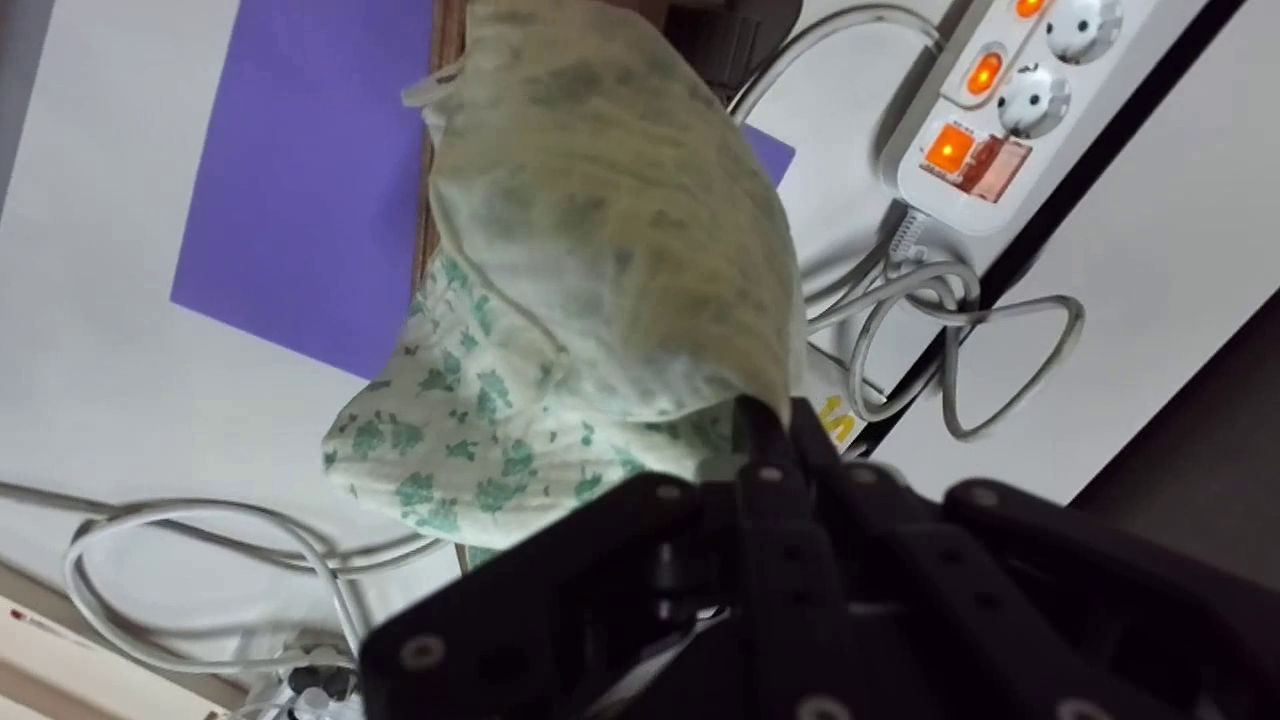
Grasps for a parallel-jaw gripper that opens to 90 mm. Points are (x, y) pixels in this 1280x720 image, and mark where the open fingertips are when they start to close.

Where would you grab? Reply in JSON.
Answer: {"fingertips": [[926, 409], [1005, 440]]}

